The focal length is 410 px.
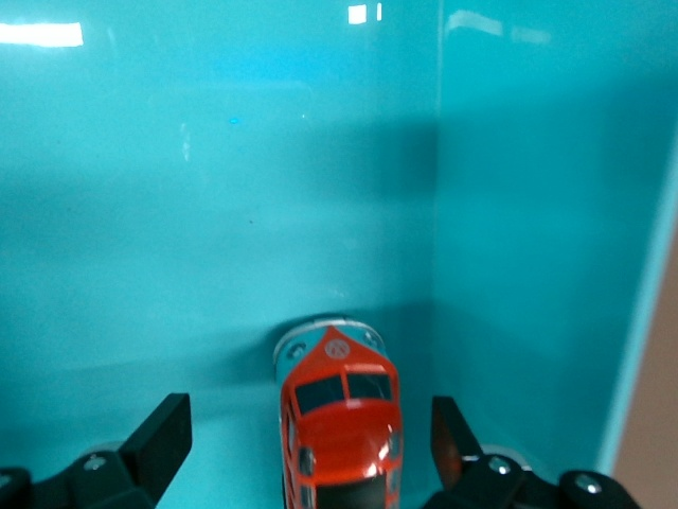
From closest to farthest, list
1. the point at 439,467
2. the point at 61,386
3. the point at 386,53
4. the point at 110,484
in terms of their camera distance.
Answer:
the point at 110,484 → the point at 439,467 → the point at 386,53 → the point at 61,386

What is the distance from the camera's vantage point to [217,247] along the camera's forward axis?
170mm

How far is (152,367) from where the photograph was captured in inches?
7.18

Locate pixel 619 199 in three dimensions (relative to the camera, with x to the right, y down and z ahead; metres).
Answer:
(0.067, -0.014, 0.098)

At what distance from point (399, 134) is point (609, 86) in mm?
83

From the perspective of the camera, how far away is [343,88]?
0.158 m

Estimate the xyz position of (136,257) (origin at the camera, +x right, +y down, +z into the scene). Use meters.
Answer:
(-0.083, 0.000, 0.164)

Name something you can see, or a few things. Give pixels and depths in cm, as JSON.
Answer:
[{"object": "wall", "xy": [530, 245], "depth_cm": 13.0}, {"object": "bus", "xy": [339, 424], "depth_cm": 14.8}]

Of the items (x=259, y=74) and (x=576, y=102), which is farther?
(x=259, y=74)

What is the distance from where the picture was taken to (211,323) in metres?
0.181

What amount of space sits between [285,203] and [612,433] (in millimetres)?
133

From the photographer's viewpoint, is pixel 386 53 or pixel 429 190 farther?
pixel 429 190

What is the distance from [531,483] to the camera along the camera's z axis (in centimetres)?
10.3

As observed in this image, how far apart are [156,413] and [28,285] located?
0.260ft

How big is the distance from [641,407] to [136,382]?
29.8 cm

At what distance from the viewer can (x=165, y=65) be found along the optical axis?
0.470 ft

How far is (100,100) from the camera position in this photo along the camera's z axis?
0.469ft

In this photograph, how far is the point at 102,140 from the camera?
5.80 inches
